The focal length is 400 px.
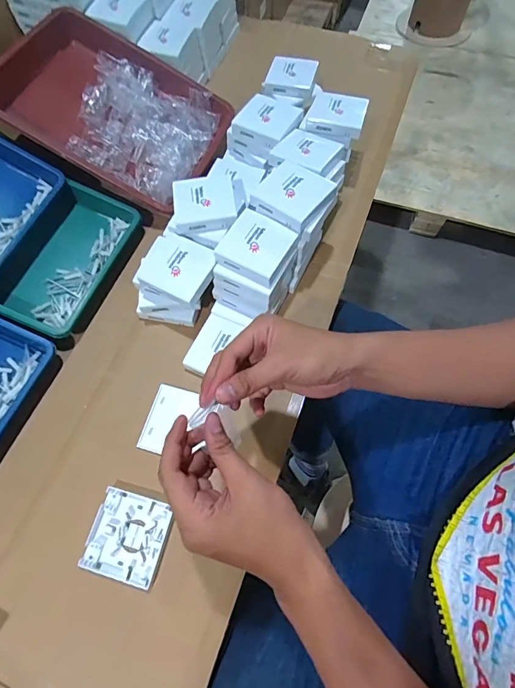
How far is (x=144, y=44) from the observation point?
648 mm

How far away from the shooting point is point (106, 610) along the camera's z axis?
0.47m

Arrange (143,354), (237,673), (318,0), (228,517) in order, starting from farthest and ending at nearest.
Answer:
(318,0)
(143,354)
(237,673)
(228,517)

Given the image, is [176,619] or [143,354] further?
[143,354]

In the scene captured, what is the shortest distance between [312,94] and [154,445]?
66.0 cm

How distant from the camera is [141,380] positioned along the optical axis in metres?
0.58

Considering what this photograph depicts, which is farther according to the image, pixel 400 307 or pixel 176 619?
pixel 400 307

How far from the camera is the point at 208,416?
0.34 metres

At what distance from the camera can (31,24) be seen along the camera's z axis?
693mm

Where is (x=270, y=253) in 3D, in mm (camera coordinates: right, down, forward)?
(16, -117, 506)

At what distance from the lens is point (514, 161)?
155.2 centimetres

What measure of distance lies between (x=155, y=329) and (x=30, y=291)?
0.19m

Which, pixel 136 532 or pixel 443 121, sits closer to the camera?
pixel 136 532

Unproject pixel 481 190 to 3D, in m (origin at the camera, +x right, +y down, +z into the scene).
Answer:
(0.841, -0.580, 1.486)

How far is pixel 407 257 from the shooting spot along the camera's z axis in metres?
1.50

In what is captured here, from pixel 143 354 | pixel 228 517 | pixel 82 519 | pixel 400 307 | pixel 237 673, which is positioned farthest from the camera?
pixel 400 307

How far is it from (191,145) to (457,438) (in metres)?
0.60

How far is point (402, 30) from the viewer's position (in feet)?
5.75

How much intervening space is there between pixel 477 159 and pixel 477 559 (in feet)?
5.38

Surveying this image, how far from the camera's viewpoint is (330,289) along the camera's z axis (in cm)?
60.5

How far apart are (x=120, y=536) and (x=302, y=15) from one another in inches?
89.50

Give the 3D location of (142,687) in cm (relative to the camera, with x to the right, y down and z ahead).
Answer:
(-12.1, 35.6, 43.9)

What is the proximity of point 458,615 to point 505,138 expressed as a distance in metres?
1.84
